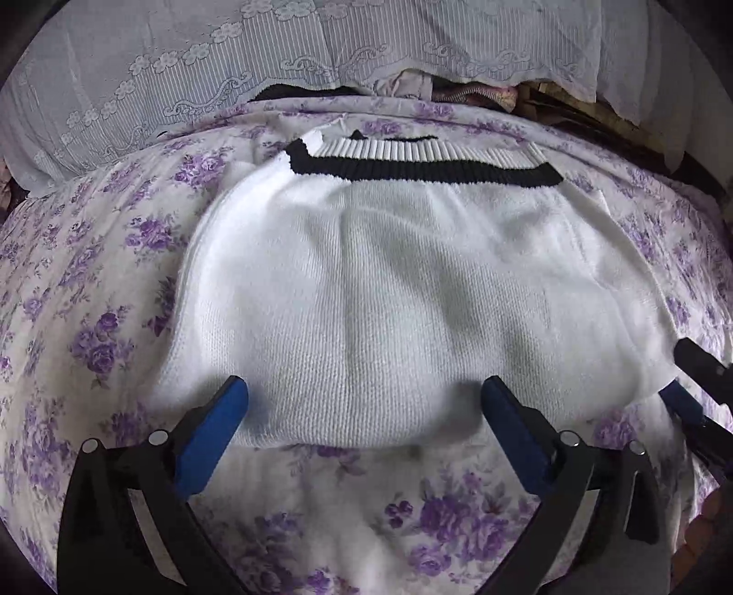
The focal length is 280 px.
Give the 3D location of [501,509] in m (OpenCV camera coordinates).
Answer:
(0.056, 0.084, 0.080)

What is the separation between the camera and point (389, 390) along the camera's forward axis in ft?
0.369

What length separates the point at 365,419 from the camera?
0.106 metres

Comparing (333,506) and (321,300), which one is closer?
(333,506)

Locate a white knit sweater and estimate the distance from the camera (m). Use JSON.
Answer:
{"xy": [390, 298], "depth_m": 0.138}

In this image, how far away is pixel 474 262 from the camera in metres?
0.147

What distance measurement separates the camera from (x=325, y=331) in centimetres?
13.1

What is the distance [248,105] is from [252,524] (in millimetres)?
429

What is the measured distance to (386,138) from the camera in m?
0.245

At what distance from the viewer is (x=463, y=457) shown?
95mm

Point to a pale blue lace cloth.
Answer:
[228, 68]

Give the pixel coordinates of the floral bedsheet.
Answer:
[90, 320]

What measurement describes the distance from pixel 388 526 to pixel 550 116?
582mm

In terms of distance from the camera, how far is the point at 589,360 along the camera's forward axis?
4.33 inches

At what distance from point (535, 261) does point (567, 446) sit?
126 mm

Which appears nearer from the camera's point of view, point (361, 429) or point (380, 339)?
point (361, 429)

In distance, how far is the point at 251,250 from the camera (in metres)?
0.153

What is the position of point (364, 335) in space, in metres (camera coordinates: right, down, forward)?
(0.001, 0.016, 0.129)

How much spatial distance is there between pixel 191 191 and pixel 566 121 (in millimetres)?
581

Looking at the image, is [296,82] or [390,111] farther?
[296,82]
